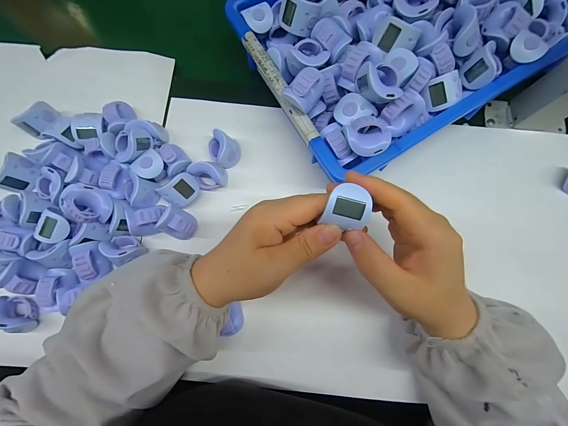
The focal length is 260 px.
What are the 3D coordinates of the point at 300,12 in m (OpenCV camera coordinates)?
(0.016, -0.200, 0.261)

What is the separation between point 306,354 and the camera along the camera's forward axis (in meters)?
0.272

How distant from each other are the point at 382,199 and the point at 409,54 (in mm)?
155

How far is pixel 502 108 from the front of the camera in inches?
12.97

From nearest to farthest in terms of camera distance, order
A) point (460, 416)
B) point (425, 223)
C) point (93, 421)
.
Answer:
point (425, 223)
point (93, 421)
point (460, 416)

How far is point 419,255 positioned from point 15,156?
0.402 m

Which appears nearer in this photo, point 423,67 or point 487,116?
point 423,67

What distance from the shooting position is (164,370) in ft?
0.638

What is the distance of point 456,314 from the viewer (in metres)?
0.186

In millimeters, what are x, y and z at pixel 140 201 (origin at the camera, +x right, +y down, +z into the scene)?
(-151, -12, 276)

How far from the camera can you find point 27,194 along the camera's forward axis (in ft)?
0.873

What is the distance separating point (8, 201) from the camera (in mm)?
269

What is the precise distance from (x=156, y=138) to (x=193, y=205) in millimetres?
85

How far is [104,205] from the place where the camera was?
259 millimetres

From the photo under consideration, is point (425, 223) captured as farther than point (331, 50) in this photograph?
No

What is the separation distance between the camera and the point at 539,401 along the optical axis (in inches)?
7.37

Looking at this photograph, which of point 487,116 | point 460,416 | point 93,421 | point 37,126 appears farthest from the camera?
point 487,116

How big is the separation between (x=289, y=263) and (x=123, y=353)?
144mm

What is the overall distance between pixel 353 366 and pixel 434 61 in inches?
12.07

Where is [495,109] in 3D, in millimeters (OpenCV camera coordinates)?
(265, -130, 329)

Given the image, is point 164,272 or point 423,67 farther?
point 423,67

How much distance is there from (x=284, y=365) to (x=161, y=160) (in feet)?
0.814

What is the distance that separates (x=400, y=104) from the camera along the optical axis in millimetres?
236
